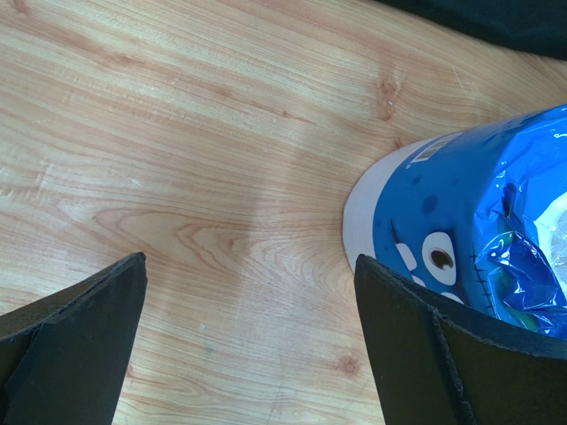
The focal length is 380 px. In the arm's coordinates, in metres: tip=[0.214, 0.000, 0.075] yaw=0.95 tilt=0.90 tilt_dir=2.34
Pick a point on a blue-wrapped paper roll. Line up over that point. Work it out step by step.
Blue-wrapped paper roll: pixel (484, 210)
Going straight down, the gripper lands at: (222, 250)
Offset right in the picture ≈ 0.076 m
Offset up in the picture ≈ 0.021 m
Picture right, in the arm's axes = (cos(yaw), sin(yaw)) = (cos(0.95), sin(0.95)) = (0.582, 0.813)
Picture up, in the arm's axes = (-sin(yaw), cos(yaw)) = (-0.813, 0.582)
Move = offset right × picture right + offset up × picture up = 0.076 × (0.582, 0.813) + 0.021 × (-0.813, 0.582) = (0.027, 0.074) m
Goal = tip + move = (0.214, 0.000) + (0.027, 0.074) = (0.241, 0.074) m
Distance to move = √(0.027² + 0.074²) = 0.079 m
Lined up before the move (within 0.02 m)? 0.079 ≥ 0.02, so no
